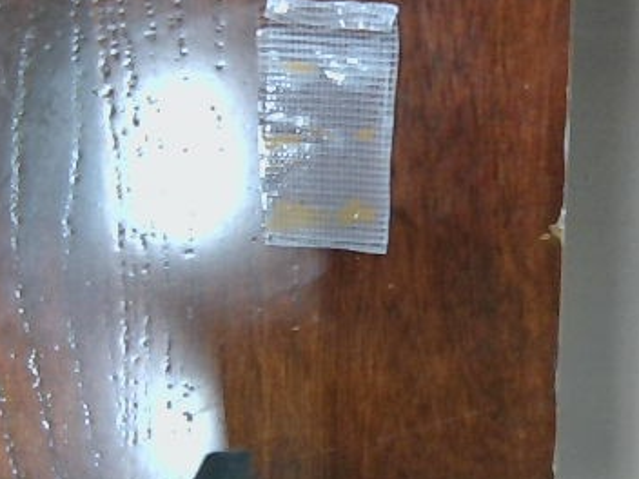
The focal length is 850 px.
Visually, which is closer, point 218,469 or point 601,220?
point 218,469

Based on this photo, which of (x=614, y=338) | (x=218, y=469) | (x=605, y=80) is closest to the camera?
(x=218, y=469)

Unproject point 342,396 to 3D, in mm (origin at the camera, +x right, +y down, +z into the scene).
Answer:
(6, 40, 222)

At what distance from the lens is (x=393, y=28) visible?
0.20 meters

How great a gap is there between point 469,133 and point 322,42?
4.1 centimetres

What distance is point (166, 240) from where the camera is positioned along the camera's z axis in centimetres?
21.7

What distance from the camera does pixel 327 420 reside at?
22.4 cm

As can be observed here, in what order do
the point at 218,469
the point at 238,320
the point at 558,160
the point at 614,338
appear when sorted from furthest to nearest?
the point at 614,338 → the point at 238,320 → the point at 558,160 → the point at 218,469

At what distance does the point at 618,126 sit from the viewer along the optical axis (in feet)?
1.28

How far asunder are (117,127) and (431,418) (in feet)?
0.35

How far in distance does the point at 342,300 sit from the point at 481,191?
0.04m

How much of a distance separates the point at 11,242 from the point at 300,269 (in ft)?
0.23

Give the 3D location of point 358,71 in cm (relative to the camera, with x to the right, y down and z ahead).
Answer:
(0.9, -4.0, 19.9)

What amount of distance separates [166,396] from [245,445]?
0.079 feet

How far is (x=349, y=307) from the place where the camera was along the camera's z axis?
215 millimetres

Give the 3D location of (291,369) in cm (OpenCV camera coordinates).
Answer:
(-0.7, 3.3, 22.1)

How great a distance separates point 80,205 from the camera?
0.22 metres

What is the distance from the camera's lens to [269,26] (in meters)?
0.20

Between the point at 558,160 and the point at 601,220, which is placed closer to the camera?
the point at 558,160

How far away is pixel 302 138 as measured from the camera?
205mm

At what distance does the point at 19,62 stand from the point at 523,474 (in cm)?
16.2

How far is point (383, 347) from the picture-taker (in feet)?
0.71

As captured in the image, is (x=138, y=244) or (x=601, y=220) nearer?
(x=138, y=244)
